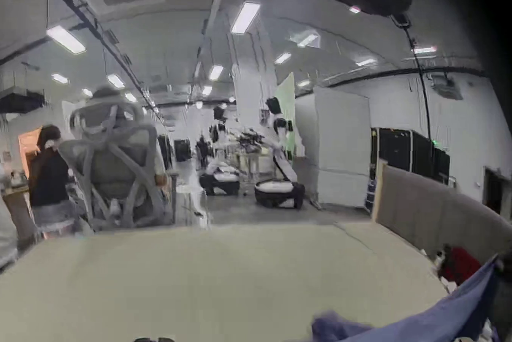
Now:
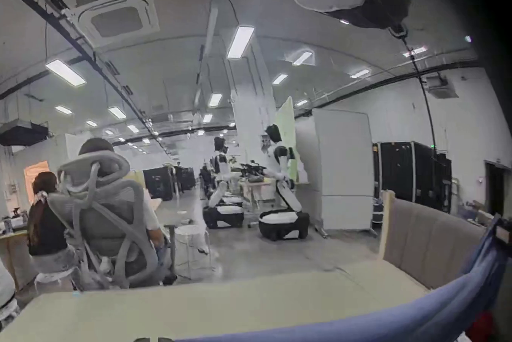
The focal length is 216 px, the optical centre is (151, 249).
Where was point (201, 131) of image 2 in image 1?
[200, 103]
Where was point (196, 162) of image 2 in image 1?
[193, 134]
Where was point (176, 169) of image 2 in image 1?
[172, 140]
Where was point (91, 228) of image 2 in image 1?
[100, 172]
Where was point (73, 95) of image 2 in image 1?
[71, 63]
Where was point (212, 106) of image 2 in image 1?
[212, 79]
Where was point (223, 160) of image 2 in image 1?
[222, 128]
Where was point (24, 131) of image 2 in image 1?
[20, 99]
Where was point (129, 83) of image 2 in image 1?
[128, 52]
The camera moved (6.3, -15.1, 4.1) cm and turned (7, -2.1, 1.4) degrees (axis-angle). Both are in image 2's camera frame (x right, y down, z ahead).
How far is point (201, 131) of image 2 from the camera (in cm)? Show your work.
Same point in image 1: (200, 103)
Lens distortion: too large to triangulate
Estimated depth ≈ 649.7 cm
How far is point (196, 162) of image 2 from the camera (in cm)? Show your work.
Same point in image 1: (193, 134)
Lens distortion: too large to triangulate
Estimated depth ≈ 688.6 cm
